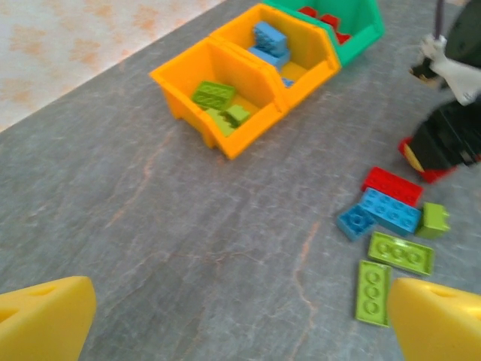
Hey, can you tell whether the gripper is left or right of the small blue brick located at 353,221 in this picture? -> left
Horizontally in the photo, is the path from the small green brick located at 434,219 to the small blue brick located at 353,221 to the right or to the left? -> left
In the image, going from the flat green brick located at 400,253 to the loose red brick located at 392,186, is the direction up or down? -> up
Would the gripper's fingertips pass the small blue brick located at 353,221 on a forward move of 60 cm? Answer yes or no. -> yes
